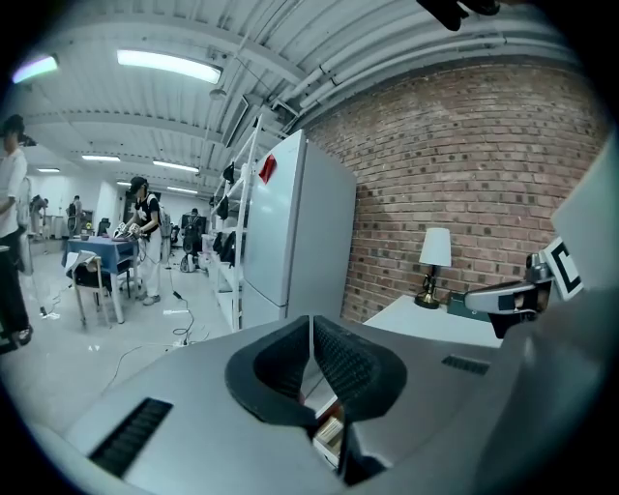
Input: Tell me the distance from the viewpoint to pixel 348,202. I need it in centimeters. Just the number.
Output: 105.2
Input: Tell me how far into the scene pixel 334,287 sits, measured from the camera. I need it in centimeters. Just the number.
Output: 102.3
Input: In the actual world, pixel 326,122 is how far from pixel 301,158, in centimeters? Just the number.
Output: 147.2
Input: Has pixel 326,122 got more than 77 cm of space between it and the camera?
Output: Yes.
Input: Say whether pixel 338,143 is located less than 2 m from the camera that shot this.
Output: Yes.
